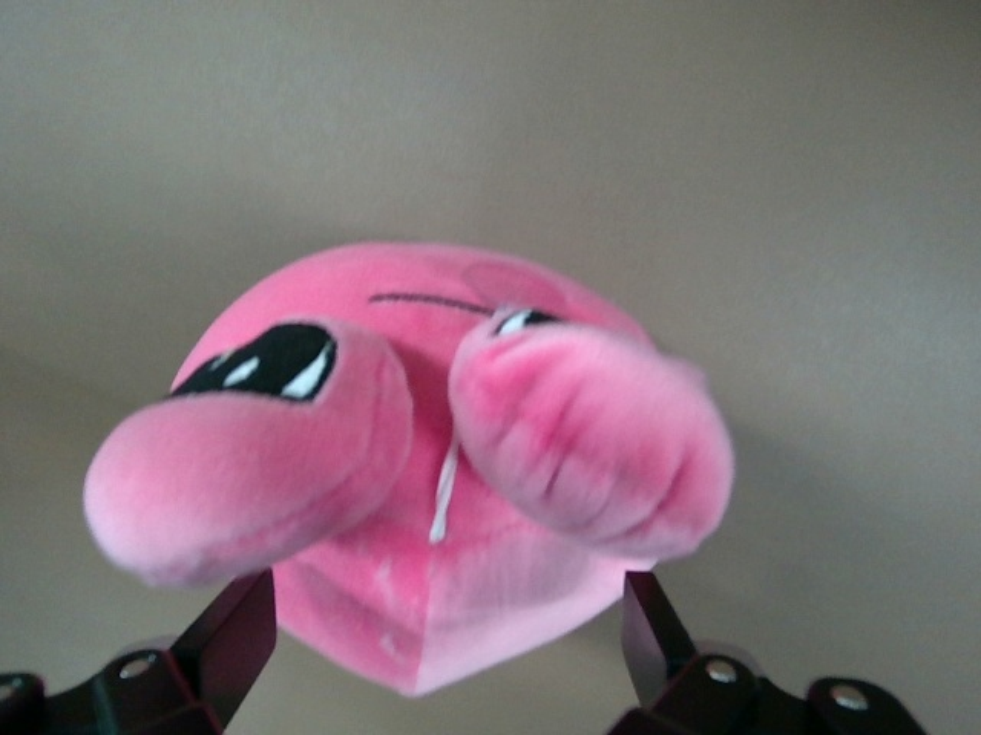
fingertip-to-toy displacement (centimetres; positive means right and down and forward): (-0.2, -4.9, -2.6)
